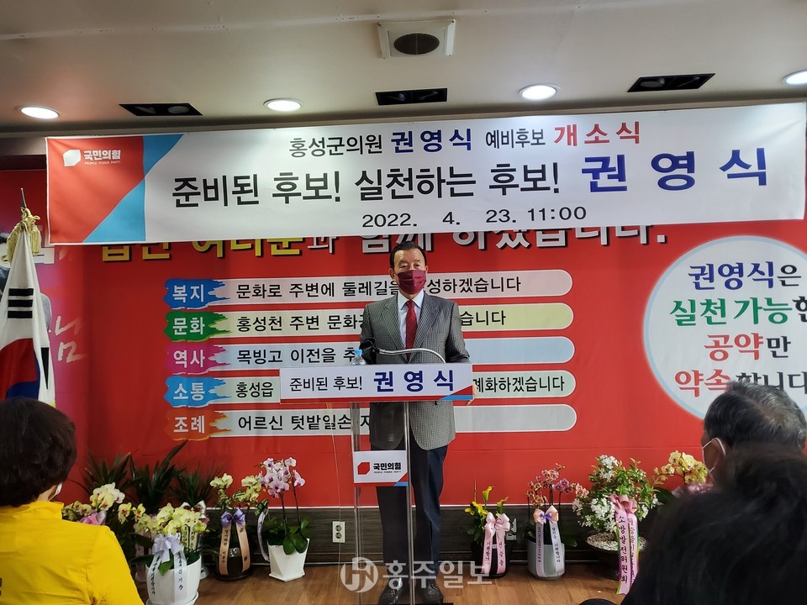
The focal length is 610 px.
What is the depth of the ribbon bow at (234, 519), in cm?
315.0
